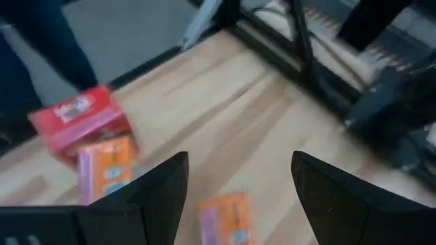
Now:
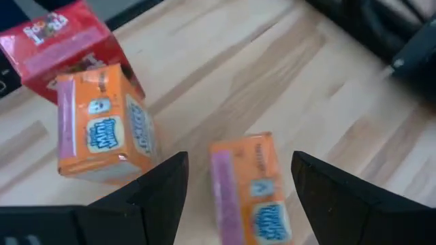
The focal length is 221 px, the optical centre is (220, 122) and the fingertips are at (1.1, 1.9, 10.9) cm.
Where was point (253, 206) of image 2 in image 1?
out of view
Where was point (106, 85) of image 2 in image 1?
[118, 155]
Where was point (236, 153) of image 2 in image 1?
[218, 209]
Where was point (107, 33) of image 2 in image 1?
[120, 111]
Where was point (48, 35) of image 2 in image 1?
[74, 114]
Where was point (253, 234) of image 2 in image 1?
out of view
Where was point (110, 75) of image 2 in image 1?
[120, 147]
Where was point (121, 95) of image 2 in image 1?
[128, 163]
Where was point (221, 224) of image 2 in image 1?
out of view
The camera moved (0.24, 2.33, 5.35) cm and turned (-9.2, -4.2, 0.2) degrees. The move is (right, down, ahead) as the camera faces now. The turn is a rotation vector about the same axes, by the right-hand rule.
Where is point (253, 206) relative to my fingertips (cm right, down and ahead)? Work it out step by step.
Match in image 1: out of view, so can't triangulate
Depth ~ 12.9 cm
Right of the camera = (x - centre x) * depth / focal length = (253 - 220) * 12.9 / 221 = 1.9 cm
Down from the camera = (y - centre y) * depth / focal length = (206 - 122) * 12.9 / 221 = 4.9 cm
Offset = (right, down, depth) - fingertips = (1.9, 4.9, 12.9) - (1.1, 1.9, 10.9) = (0.8, 3.0, 2.0) cm
If I closed now, would that point be between the fingertips? no
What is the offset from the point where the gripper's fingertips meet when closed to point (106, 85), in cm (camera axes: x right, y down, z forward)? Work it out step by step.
Match in image 1: (118, 155)
Lens distortion: small
Without the rotation = (118, 155) rotated by (9.2, 4.2, -0.2) degrees = (138, 119)
Disparity in y = 119 - 85 = 34 px
Pixels from centre = 119 - 122 = -3 px
Depth = (focal length * move down - pixels from centre * move ahead) / disparity = (221 * 2.33 - (-3) * 5.35) / 34 = (514.93 - (-16.05)) / 34 = 530.98 / 34 = 15.6 cm
Right of the camera = (x - centre x) * depth / focal length = (106 - 220) * 15.6 / 221 = -8.0 cm
Down from the camera = (y - centre y) * depth / focal length = (85 - 122) * 15.6 / 221 = -2.6 cm
Offset = (right, down, depth) - fingertips = (-8.0, -2.6, 15.6) - (1.1, 1.9, 10.9) = (-9.1, -4.5, 4.7) cm
If I closed now, would that point be between the fingertips? no
